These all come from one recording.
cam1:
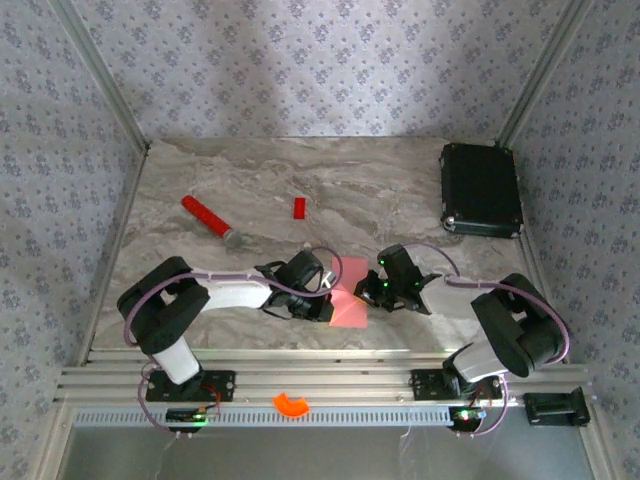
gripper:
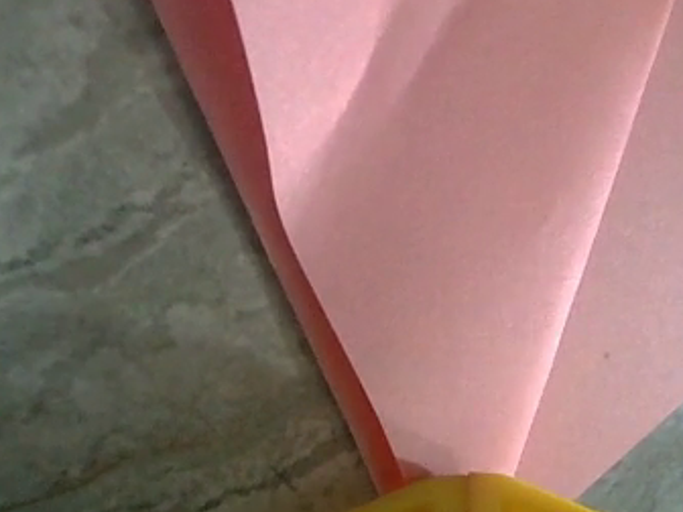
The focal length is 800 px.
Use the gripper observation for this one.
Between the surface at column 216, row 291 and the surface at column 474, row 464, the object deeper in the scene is the surface at column 474, row 464.
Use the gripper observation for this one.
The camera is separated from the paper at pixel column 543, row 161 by 3.5 in.
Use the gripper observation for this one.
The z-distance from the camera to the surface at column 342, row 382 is 3.4 in.
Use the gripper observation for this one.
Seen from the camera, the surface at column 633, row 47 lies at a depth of 3.6 in.
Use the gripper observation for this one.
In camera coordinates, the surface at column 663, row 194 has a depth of 4.0 in.
